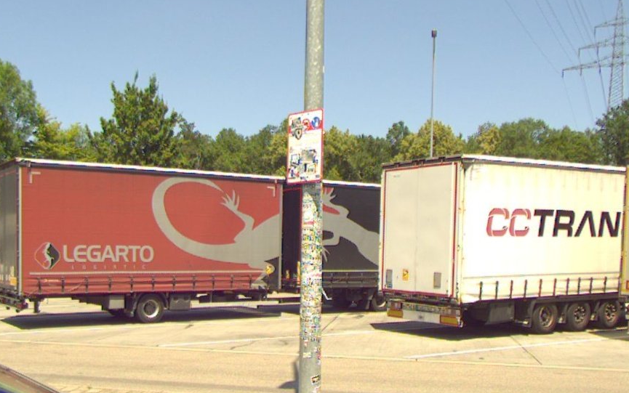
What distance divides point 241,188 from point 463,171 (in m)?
6.73

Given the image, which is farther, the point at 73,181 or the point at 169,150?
the point at 169,150

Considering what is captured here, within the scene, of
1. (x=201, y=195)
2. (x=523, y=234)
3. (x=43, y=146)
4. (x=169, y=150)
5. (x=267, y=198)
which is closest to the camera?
(x=523, y=234)

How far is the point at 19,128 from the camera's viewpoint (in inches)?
1564

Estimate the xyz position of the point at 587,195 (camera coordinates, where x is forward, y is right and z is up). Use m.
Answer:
(19.37, 6.80, -0.05)

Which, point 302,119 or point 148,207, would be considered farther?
point 148,207

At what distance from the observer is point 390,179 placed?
709 inches

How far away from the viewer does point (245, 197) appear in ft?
67.4

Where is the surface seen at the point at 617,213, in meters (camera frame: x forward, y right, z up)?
(17.16, 6.65, -0.45)

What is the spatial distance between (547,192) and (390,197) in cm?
374

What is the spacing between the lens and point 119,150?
4752 centimetres

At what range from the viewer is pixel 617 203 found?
17252 millimetres

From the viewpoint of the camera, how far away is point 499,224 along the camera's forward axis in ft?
57.1

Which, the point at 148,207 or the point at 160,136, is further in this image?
the point at 160,136

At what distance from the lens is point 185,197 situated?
63.5 ft

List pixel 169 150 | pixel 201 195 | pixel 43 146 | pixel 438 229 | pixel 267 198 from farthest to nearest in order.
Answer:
1. pixel 169 150
2. pixel 43 146
3. pixel 267 198
4. pixel 201 195
5. pixel 438 229

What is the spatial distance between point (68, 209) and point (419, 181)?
27.9 ft

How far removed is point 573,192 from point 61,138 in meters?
32.0

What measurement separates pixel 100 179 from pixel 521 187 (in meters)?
10.2

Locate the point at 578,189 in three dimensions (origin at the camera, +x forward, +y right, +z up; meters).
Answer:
(19.15, 6.48, 0.08)

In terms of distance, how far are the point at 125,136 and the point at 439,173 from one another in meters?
30.0

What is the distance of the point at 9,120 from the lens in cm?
3996

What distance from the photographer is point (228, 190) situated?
797 inches
